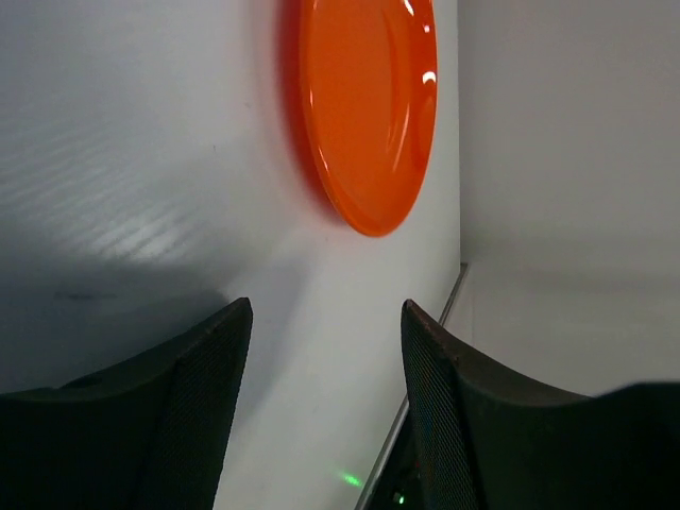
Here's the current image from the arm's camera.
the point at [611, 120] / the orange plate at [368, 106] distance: 28.0 centimetres
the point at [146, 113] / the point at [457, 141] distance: 34.2 centimetres
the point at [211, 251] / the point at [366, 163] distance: 10.6 centimetres
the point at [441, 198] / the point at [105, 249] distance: 31.2 centimetres
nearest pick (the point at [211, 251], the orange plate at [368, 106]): the point at [211, 251]
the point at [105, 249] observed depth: 10.2 centimetres
